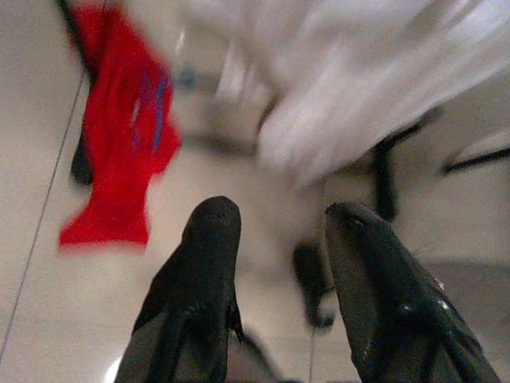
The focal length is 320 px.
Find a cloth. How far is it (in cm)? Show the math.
Position in the image: (131, 139)
Opposite edges: (83, 125), (175, 131)
Apparent size = √((175 − 83)² + (131 − 125)²) = 92 px
True size ≈ 16.9 cm
Distance from the camera = focal length × true size ÷ apparent size = 320 × 16.9 ÷ 92 = 58.8 cm
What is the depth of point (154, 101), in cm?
63.4
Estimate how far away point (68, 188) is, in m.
0.60
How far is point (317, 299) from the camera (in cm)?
69.2
